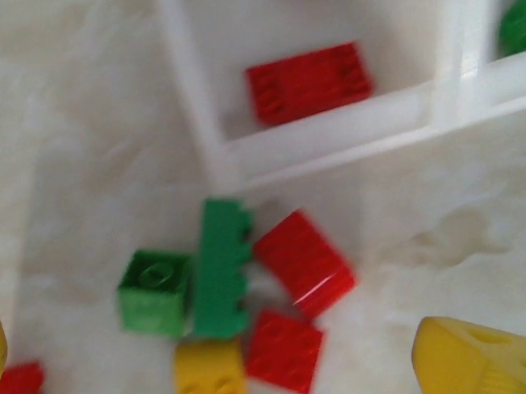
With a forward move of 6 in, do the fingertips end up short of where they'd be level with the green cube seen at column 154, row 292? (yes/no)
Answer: no
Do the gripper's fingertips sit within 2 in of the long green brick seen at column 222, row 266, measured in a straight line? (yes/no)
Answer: no
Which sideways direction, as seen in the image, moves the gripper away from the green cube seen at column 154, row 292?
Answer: right
